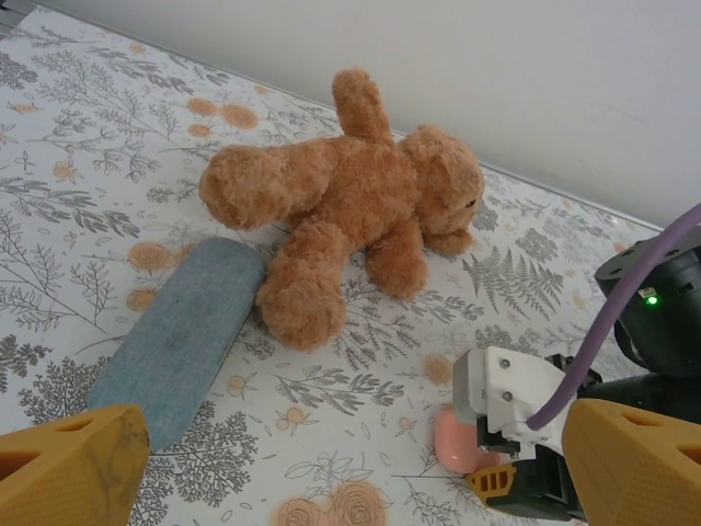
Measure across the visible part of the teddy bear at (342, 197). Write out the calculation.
Actual span ≈ 16.9 cm
Endpoints: (306, 141), (409, 299)
Span in the image = sqrt((409 - 306)^2 + (299 - 141)^2) = 189 px
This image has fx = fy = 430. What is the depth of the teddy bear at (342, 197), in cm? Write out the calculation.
Distance = focal length * actual span / span in the image = 430 * 16.9 / 189 = 38.4 cm
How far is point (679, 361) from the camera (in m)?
0.215
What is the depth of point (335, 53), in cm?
55.7
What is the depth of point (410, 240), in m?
0.407
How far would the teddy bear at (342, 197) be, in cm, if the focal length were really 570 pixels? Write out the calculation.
Distance = focal length * actual span / span in the image = 570 * 16.9 / 189 = 51.0 cm
